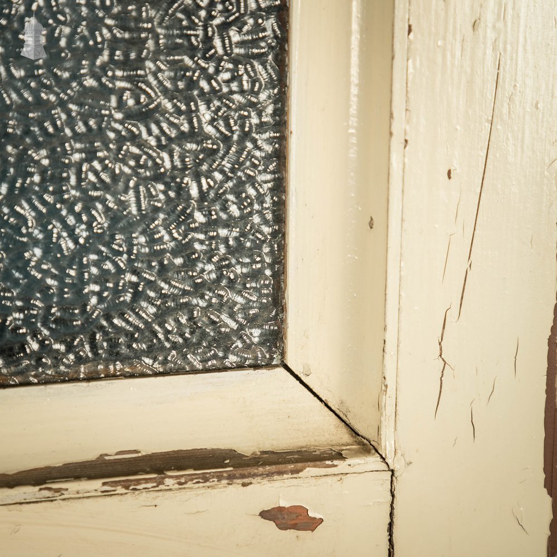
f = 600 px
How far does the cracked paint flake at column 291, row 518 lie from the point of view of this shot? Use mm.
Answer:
334 mm
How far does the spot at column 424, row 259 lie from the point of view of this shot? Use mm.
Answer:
333 mm
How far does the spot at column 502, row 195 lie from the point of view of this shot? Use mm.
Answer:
337 mm
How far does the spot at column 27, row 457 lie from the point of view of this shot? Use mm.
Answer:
326 mm
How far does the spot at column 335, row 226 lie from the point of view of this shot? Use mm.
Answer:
343 mm
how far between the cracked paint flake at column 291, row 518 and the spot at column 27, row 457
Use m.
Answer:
0.148 m
